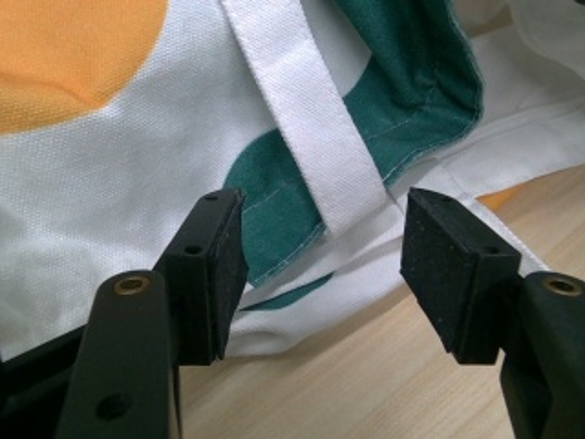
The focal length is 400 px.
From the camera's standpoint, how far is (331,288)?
0.14 m

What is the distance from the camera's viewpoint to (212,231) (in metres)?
0.08

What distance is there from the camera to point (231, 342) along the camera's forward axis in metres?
0.13

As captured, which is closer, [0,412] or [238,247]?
[0,412]

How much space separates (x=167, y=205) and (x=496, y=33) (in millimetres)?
160

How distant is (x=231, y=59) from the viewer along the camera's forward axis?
0.415ft

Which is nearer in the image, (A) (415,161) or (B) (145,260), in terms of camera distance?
(B) (145,260)

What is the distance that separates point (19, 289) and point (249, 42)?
0.10 metres

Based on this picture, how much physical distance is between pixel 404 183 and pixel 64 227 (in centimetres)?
11.3

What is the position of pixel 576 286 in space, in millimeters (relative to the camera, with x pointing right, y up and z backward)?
(52, -12, -71)

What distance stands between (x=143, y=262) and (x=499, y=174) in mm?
135

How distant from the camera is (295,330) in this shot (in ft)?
0.42

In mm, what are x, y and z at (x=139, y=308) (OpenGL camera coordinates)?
(-25, -15, -65)

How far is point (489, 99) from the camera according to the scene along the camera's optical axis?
16.9 cm

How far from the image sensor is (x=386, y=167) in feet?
0.48

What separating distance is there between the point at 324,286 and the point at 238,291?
4.4 cm

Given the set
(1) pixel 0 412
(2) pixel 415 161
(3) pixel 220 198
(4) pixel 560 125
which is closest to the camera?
(1) pixel 0 412

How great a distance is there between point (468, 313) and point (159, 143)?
9.6 cm

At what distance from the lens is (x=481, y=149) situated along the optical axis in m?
0.16

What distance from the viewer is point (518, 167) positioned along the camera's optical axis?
0.520 ft

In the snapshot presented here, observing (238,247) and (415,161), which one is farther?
(415,161)

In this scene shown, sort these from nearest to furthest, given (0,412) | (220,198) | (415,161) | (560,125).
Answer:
(0,412) → (220,198) → (415,161) → (560,125)

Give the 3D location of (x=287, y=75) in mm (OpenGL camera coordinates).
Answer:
(-1, 46, -128)
